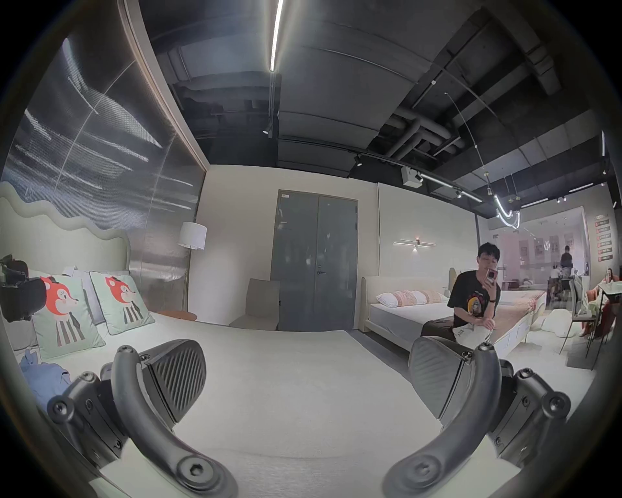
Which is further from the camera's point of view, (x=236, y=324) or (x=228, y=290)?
(x=228, y=290)

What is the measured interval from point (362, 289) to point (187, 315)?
2584 mm

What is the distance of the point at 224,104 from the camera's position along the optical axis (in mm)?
2390

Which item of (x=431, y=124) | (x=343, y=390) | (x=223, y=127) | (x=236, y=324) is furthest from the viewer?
(x=223, y=127)

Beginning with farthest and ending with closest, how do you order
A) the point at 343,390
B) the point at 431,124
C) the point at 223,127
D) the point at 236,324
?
the point at 223,127 > the point at 431,124 > the point at 236,324 > the point at 343,390

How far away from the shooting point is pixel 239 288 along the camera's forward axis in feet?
8.900

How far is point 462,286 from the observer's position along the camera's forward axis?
3.722 feet

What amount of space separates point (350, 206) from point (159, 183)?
2968 millimetres

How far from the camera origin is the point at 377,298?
282.1cm

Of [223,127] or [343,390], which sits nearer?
[343,390]

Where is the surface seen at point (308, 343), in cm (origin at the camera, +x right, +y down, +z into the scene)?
(-1.6, 58.5, 105.6)

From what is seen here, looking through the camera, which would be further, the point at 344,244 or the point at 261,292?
the point at 344,244

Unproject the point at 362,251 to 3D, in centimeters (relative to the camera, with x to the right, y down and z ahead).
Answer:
(90.1, 3.1, 315.8)

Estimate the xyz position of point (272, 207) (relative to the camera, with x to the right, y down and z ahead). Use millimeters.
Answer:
(-640, -714, 2967)

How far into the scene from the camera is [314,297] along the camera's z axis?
9.608 ft

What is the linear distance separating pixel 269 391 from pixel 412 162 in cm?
461.7

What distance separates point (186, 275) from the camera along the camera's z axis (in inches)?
97.21

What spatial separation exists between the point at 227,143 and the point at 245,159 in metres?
0.579

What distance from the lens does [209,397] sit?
415mm

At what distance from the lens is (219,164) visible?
2887 millimetres

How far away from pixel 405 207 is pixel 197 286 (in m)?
4.125

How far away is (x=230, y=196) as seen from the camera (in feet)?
9.376

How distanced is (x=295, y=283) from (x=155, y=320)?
213.9cm
